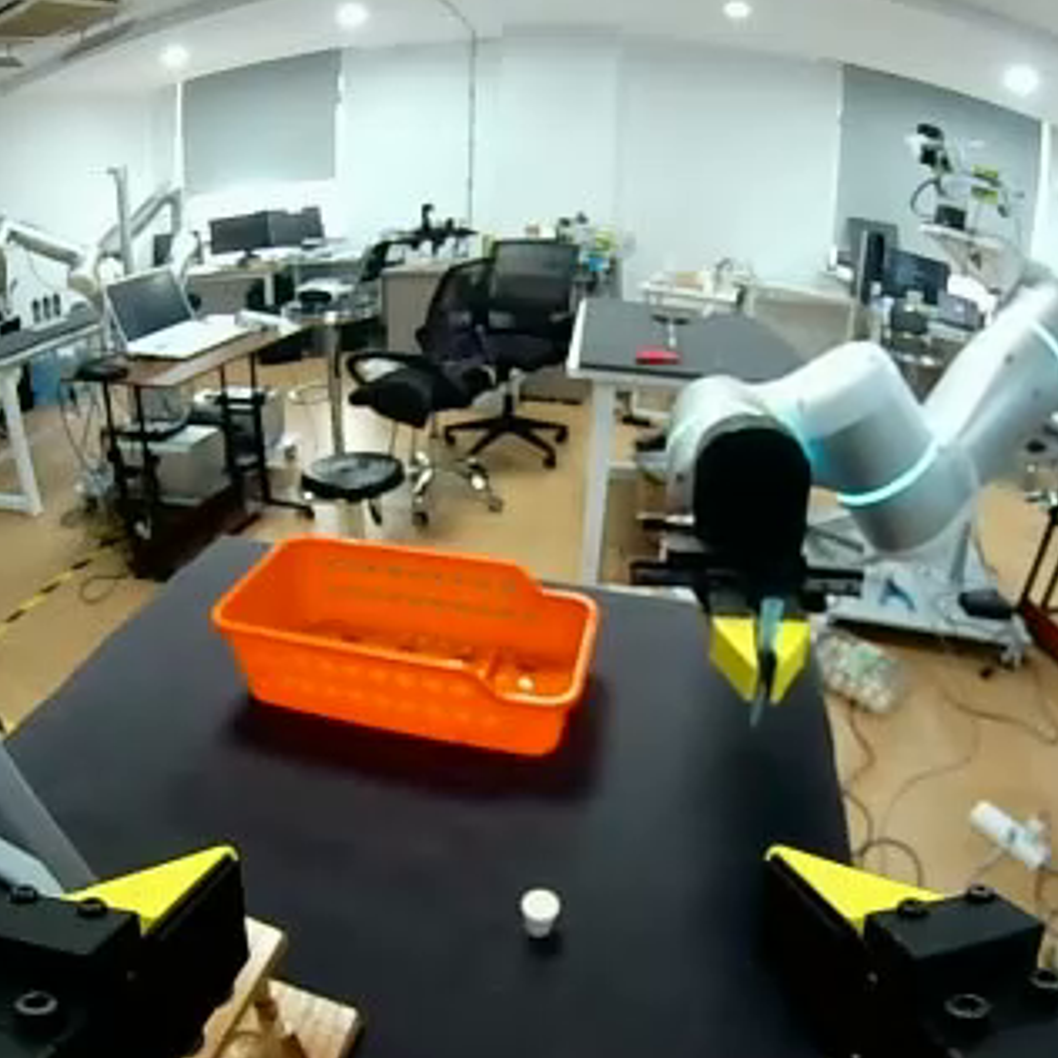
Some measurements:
Prompt: Please tell me the depth of the orange bin @ (430, 607) as seen from the camera.
Response: roughly 64.3 centimetres

Prompt: Give the true size of the orange bin @ (430, 607) along its longest axis.
Response: roughly 32.2 centimetres

